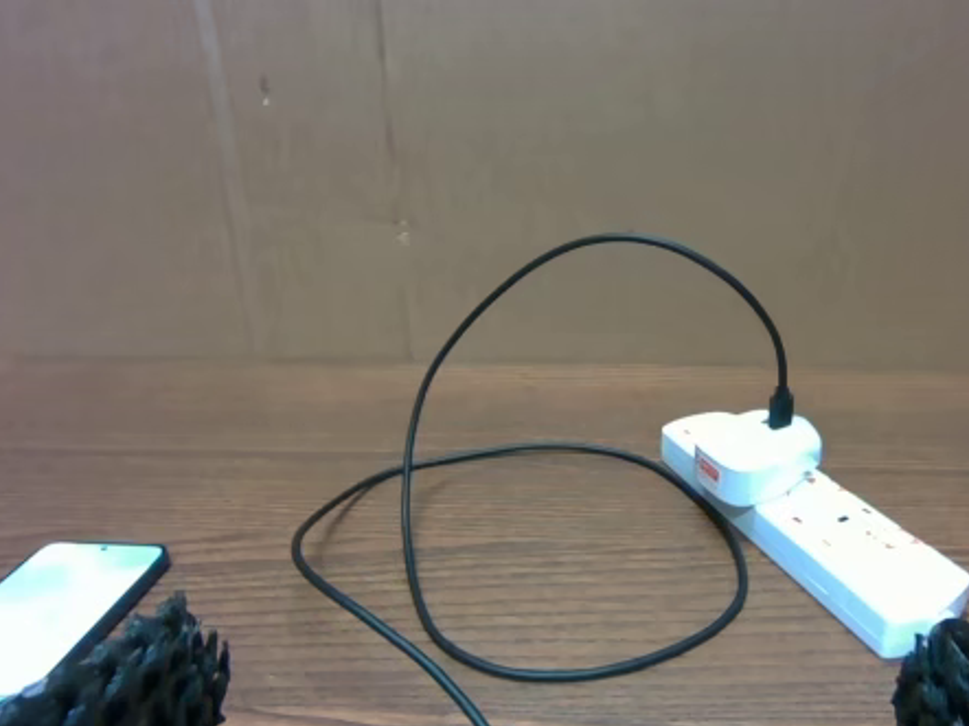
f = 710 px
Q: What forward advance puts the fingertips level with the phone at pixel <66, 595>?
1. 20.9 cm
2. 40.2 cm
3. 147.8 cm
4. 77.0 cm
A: 1
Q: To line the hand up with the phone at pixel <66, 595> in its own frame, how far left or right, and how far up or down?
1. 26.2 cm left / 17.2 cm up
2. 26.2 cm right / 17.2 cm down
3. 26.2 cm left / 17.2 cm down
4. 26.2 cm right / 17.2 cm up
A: 3
